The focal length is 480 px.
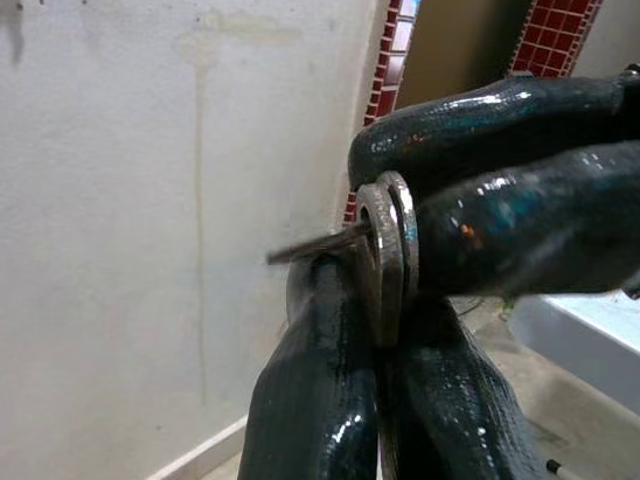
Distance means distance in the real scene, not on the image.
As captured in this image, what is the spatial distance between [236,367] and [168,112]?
0.51m

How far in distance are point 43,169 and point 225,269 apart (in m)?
0.32

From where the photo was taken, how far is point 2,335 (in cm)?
52.3

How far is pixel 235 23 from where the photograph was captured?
1.840ft

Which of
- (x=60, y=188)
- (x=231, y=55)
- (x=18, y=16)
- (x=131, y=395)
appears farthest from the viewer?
(x=131, y=395)

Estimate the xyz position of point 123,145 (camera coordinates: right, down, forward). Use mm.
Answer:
(-217, -104, 525)

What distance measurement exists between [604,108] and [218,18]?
0.52 metres

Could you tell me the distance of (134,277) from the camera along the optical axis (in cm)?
61.7

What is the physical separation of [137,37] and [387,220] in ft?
1.64

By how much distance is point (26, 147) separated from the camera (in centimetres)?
45.5

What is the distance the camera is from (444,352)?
0.211 feet

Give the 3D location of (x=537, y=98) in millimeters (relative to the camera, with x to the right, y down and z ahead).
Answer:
(45, -29, 96)

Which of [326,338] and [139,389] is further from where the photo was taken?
[139,389]

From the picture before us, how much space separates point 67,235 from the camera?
1.719ft

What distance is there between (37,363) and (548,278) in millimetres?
639

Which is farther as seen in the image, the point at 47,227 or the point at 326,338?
the point at 47,227

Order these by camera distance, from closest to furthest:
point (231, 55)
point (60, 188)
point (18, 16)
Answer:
point (18, 16)
point (60, 188)
point (231, 55)

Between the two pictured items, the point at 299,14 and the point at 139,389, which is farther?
the point at 139,389

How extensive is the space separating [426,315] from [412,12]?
0.78 metres

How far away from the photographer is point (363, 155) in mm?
90

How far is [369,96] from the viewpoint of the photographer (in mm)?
790

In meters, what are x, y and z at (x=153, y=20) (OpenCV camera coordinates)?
(-0.170, -0.224, 0.488)

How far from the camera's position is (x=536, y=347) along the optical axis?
0.37 metres
